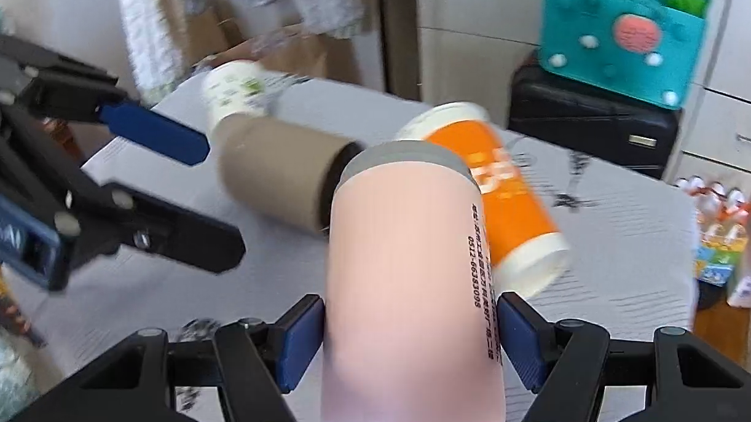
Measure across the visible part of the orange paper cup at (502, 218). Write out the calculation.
Physical size ≈ 15.0 cm
Opposite edges: (431, 109), (547, 286)
Apparent size = √((547 - 431)² + (286 - 109)²) = 212 px
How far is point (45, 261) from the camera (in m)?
0.086
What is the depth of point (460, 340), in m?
0.123
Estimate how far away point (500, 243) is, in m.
0.278
